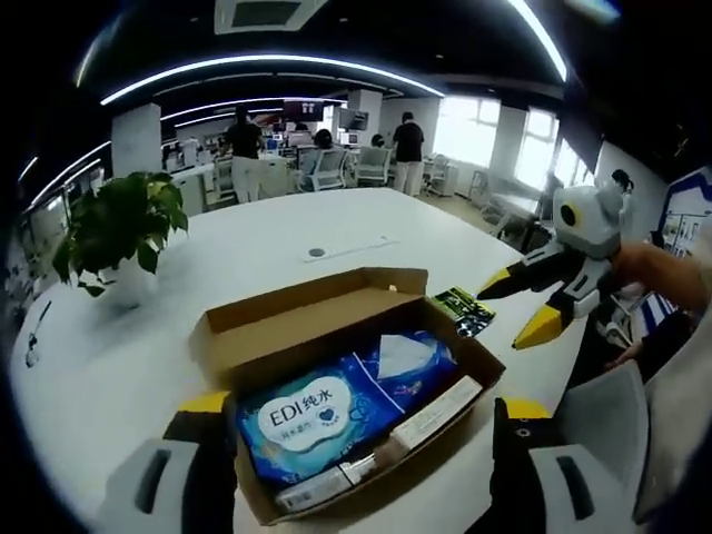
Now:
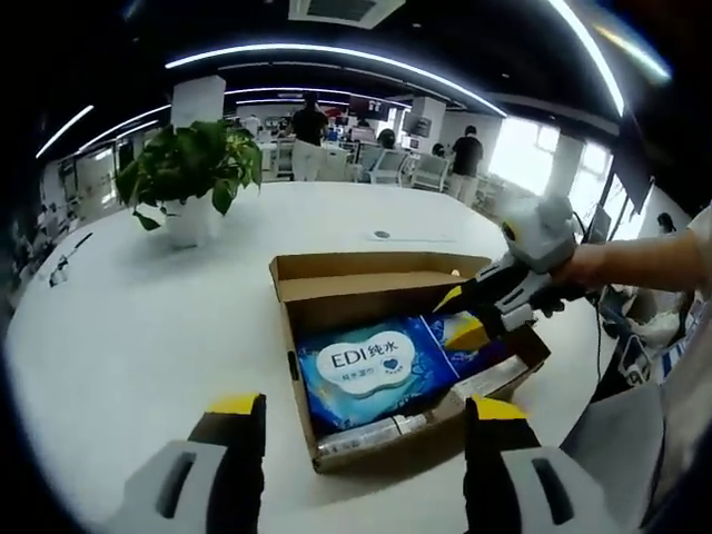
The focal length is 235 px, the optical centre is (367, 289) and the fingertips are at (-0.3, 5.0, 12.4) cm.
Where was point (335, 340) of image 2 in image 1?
[272, 396]
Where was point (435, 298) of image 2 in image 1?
[370, 327]
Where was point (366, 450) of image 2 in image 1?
[319, 501]
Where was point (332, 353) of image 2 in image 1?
[270, 410]
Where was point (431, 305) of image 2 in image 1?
[367, 335]
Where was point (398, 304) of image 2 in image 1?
[331, 344]
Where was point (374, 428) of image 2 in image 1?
[323, 479]
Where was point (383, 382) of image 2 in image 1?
[322, 435]
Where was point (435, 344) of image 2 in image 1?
[372, 383]
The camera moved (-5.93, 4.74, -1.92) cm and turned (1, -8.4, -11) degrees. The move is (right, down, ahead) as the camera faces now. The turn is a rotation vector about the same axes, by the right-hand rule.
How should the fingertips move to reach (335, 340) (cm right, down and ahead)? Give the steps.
Same point in image 1: (272, 396)
Lens distortion: too large to triangulate
Depth: about 26.4 cm
Right of the camera: about -3.6 cm
Down from the camera: about 5.9 cm
Offset = (right, down, depth) - fingertips = (-3.6, 5.9, 26.4) - (-0.3, 5.0, 12.4) = (-3.3, 0.9, 14.0) cm
Between the fingers? no
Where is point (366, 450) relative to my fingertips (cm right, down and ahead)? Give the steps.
Same point in image 1: (319, 501)
Lens distortion: too large to triangulate
Depth: about 13.7 cm
Right of the camera: about 0.0 cm
Down from the camera: about 11.2 cm
Offset = (right, down, depth) - fingertips = (0.0, 11.2, 13.7) - (-0.3, 5.0, 12.4) = (0.3, 6.2, 1.3) cm
Between the fingers? no
